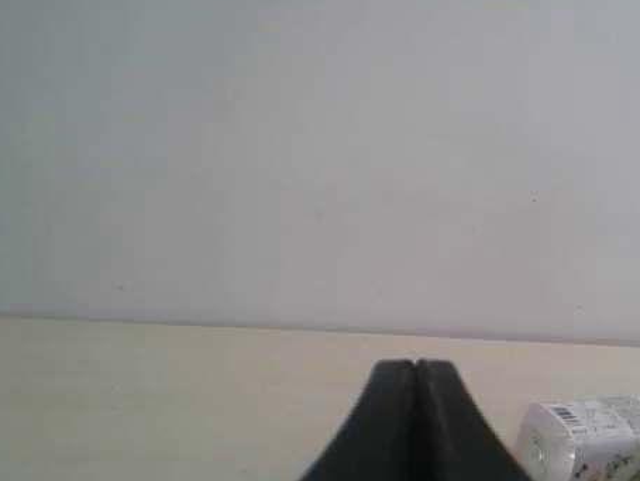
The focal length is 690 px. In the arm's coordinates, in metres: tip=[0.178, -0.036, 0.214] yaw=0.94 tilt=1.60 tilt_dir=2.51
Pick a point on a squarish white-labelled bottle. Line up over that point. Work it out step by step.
Squarish white-labelled bottle: at (606, 443)
Spot straight below the gripper: below the image
Error right in the image ≈ 0.184 m
Error up in the image ≈ 0.326 m
Image right, in the arm's axes = (cos(yaw), sin(yaw)) = (cos(0.94), sin(0.94)) = (0.590, 0.808)
Image up, in the arm's axes = (-sin(yaw), cos(yaw)) = (-0.808, 0.590)
Move = error right * image right + error up * image up = 0.184 * (0.590, 0.808) + 0.326 * (-0.808, 0.590) = (-0.155, 0.341) m
New position = tip + move = (0.178, -0.036) + (-0.155, 0.341) = (0.023, 0.305) m
Length of the move = sqrt((-0.155)^2 + 0.341^2) = 0.375 m
Lined up before the move (within 0.02 m)? 0.375 >= 0.02, so no
